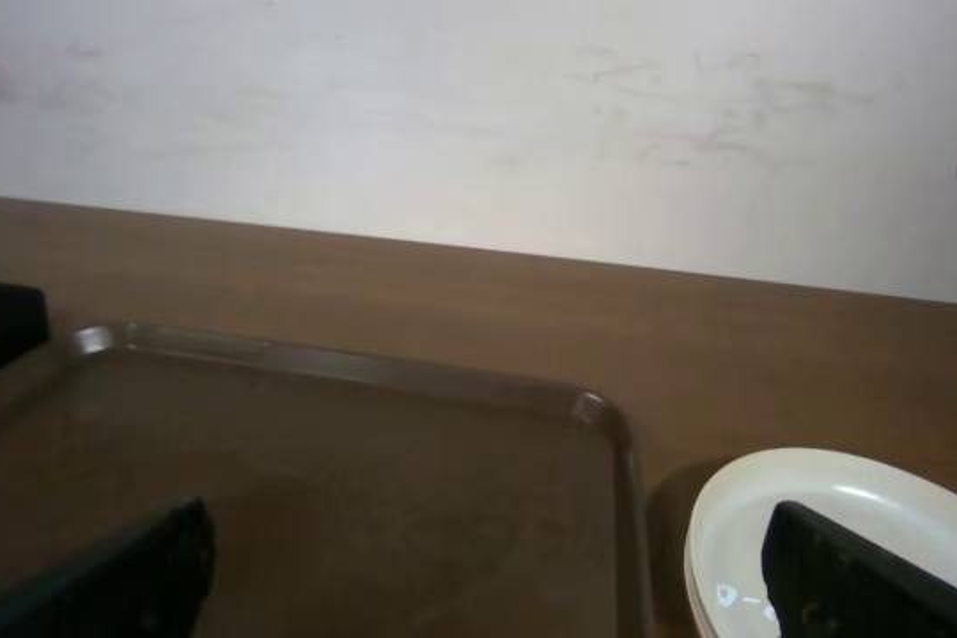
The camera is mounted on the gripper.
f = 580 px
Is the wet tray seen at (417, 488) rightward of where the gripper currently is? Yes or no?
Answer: No
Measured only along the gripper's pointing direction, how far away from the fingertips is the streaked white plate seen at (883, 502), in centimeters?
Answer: 17.3 cm
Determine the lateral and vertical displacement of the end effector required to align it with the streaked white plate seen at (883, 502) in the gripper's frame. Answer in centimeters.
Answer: Right: 21.8 cm and down: 15.3 cm
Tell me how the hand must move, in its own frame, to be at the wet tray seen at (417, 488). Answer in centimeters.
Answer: Left: 4.0 cm, down: 15.2 cm and forward: 18.3 cm
